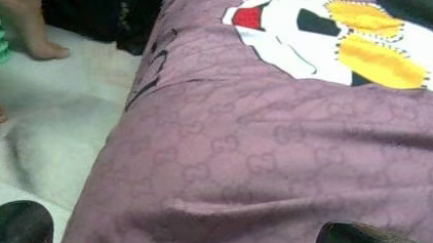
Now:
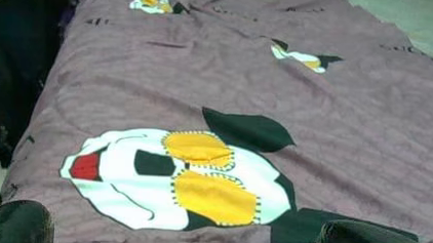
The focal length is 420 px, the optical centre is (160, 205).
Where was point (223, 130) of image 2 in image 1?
[391, 3]
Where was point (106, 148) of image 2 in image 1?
[268, 3]
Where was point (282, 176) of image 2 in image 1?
out of view
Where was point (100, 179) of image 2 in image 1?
[263, 30]
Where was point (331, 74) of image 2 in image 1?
out of view
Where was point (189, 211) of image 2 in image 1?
[353, 72]
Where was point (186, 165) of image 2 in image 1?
[350, 30]
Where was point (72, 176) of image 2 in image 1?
[235, 24]
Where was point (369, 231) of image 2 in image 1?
on the gripper
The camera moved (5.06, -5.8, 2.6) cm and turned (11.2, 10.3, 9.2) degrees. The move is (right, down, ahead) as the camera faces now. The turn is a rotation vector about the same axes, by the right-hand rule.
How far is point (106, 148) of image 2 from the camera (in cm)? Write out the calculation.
In image 1: (268, 3)
Lens distortion: small
With the camera's turn undone = (268, 3) rotated by (-11.2, -10.3, -9.2) degrees = (162, 92)
Shift in x = 162 - 106 = 56 px
Pixels from centre = 162 - 160 = 2 px
Depth = (focal length * move right - pixels from centre * move ahead) / shift = (420 * 5.06 - 2 * 2.6) / 56 = (2125.2 - 5.2) / 56 = 2120 / 56 = 37.9 cm
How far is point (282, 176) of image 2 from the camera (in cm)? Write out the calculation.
In image 1: out of view, so can't triangulate
Estimated depth: about 37.1 cm
